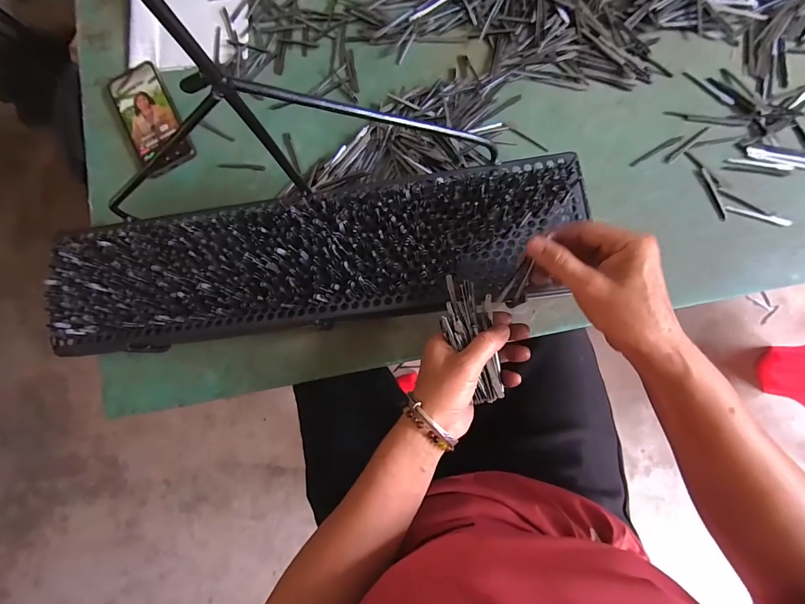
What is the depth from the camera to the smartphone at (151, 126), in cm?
49.0
